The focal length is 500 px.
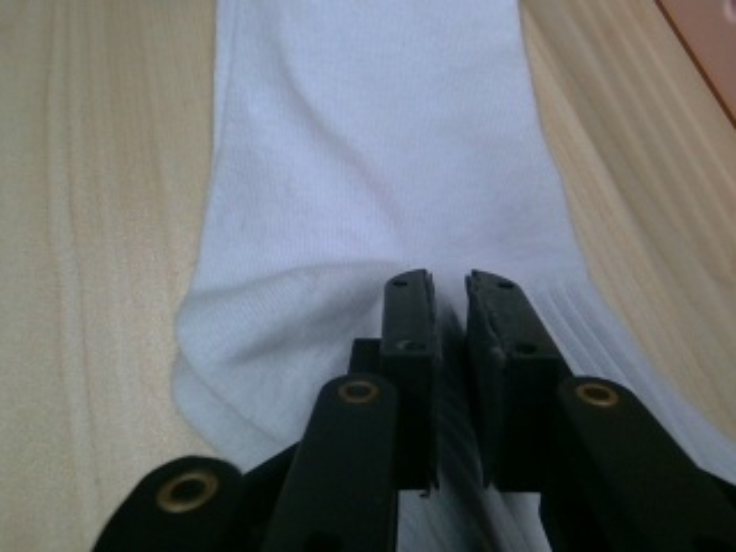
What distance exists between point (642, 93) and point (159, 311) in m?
0.144

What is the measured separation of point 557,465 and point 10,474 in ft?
0.355

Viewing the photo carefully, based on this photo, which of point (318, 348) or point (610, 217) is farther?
point (610, 217)

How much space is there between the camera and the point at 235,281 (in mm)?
106

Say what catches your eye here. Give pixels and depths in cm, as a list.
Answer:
- sock [371,148]: 11.9 cm

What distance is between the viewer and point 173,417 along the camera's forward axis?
0.109 m

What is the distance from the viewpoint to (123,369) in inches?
4.51

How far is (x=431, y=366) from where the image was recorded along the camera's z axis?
0.232 ft

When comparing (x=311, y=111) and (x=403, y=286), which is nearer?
(x=403, y=286)

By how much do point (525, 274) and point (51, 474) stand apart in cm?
10.6

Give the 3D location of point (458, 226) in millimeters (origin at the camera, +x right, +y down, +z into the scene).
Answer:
(20, -11, 109)

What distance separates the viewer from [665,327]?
0.114 m

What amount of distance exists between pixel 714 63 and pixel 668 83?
0.47 inches

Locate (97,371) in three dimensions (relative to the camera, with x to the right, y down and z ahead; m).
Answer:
(-0.060, 0.021, 0.114)

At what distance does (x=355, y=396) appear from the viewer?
0.066 m

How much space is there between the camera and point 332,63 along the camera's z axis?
0.439ft

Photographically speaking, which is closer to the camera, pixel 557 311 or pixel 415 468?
pixel 415 468

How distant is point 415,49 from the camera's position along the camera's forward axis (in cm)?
13.9
